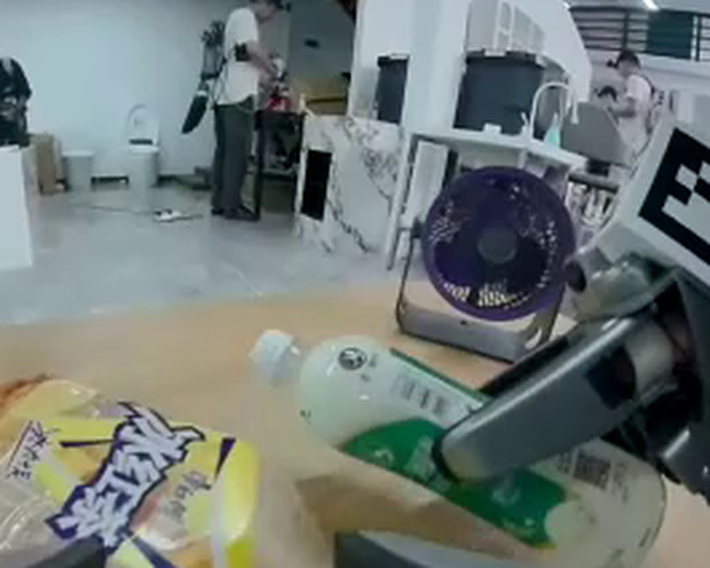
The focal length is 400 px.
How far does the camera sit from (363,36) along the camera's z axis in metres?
2.98

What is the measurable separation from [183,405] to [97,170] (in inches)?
198.89

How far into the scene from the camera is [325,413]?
0.608 ft

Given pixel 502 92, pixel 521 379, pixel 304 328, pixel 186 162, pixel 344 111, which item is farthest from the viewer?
pixel 186 162

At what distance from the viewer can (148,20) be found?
12.918 feet

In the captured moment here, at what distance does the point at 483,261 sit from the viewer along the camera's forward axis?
1.396 ft

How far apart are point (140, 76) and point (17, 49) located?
145.4cm

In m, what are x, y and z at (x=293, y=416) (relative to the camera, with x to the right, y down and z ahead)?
(-0.041, 0.095, 0.280)

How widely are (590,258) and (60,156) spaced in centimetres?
505.0

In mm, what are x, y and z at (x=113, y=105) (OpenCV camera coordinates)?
(-2652, -2214, 4017)

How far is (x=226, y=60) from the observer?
256.7 centimetres

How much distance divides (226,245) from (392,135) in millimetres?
1194

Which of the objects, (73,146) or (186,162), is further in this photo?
(186,162)

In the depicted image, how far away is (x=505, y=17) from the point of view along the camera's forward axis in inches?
132.36

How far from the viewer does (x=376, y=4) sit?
2.94 metres

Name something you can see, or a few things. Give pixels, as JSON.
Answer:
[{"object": "crumpled yellow-label bottle", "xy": [95, 494]}]

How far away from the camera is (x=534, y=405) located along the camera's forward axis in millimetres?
157

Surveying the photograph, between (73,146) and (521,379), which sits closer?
(521,379)
